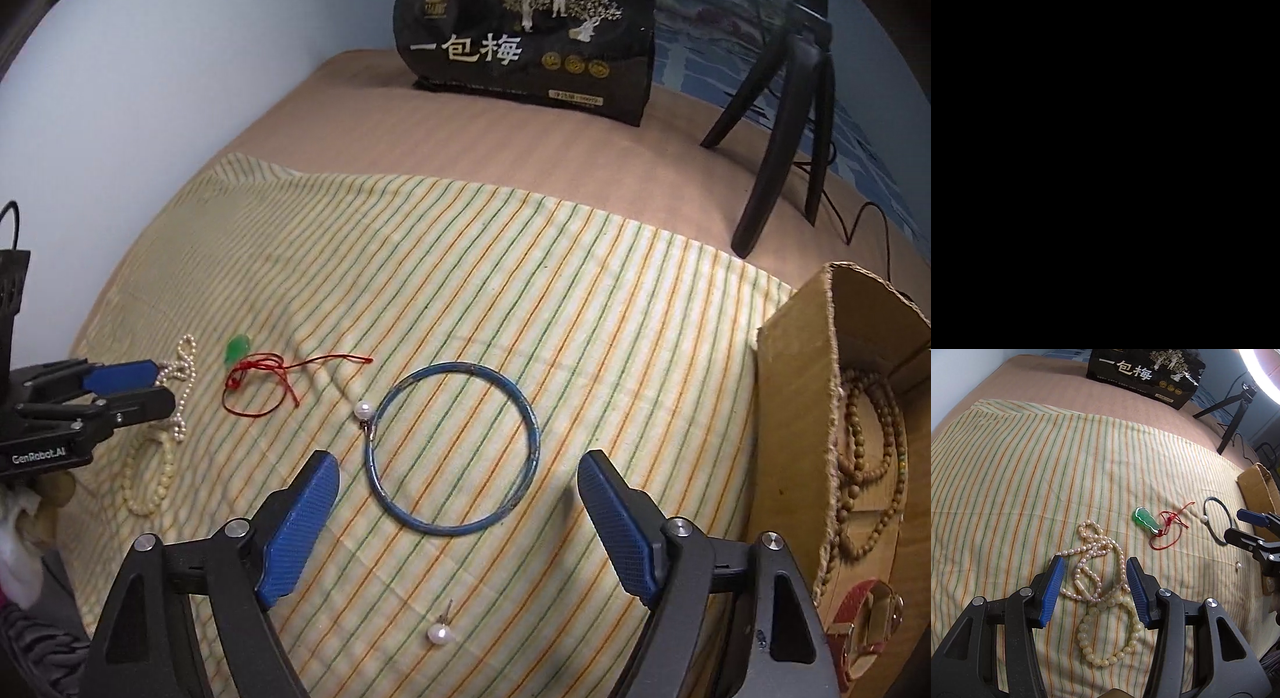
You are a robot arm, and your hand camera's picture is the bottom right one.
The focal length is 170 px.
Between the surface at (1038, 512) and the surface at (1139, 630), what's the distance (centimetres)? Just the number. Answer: 13.2
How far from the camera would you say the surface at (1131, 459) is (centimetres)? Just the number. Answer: 17.7
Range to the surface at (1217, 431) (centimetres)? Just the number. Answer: 34.5
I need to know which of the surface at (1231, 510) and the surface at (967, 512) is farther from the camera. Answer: surface at (1231, 510)
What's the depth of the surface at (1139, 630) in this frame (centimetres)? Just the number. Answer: 11.9
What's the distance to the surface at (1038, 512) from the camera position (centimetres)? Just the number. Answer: 12.7
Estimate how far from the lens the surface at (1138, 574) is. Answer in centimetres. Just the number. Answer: 9.5
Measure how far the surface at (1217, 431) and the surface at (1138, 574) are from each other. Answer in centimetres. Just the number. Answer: 49.6
